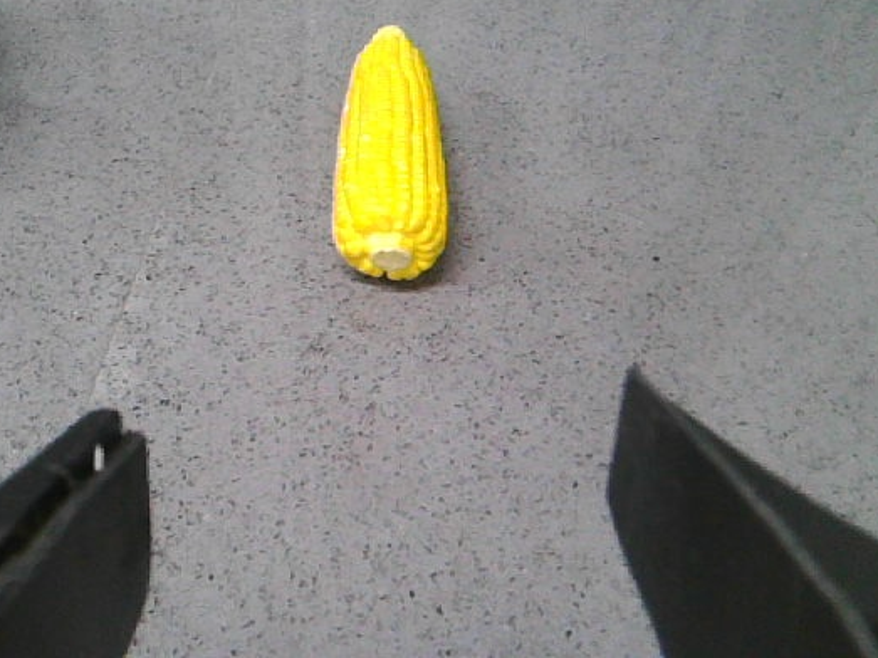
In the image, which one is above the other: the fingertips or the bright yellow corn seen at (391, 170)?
the bright yellow corn seen at (391, 170)
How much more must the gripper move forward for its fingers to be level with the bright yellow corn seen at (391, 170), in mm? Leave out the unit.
248
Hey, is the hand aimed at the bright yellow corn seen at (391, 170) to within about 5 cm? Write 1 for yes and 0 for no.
1
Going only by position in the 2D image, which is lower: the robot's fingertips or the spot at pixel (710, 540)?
the spot at pixel (710, 540)
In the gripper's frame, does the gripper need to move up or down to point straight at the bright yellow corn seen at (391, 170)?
down
